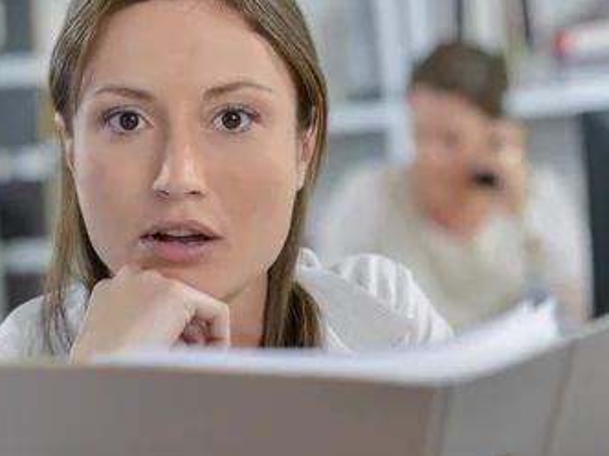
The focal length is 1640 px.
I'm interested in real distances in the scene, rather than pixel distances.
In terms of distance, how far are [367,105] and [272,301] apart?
112 inches

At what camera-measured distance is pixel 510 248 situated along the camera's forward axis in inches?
115

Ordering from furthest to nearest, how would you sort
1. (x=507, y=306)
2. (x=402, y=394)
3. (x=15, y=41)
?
(x=15, y=41) → (x=507, y=306) → (x=402, y=394)

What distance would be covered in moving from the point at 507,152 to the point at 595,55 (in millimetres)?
1117

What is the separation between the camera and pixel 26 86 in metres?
3.86

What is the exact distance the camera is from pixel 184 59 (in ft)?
3.22

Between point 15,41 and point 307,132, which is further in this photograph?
point 15,41

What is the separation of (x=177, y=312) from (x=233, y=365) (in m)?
0.23

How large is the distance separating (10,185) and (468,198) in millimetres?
1459

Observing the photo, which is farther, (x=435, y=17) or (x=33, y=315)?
(x=435, y=17)

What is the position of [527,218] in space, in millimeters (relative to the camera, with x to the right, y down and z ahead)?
(404, -17, 2958)

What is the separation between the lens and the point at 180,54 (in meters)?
0.98

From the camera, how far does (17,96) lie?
3.86 metres

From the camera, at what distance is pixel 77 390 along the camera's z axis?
0.77 metres

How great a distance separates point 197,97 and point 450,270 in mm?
1868

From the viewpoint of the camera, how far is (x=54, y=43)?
3.56 feet

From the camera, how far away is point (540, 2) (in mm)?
3888

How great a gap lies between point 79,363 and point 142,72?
0.27m

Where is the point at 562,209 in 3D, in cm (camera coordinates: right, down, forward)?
(48, -3, 303)

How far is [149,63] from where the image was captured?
983 mm

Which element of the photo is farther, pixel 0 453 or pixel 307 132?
pixel 307 132

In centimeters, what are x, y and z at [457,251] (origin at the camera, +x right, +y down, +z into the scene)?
(27, 4, 284)

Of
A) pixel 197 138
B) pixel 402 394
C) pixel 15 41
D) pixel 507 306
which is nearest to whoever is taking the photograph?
pixel 402 394
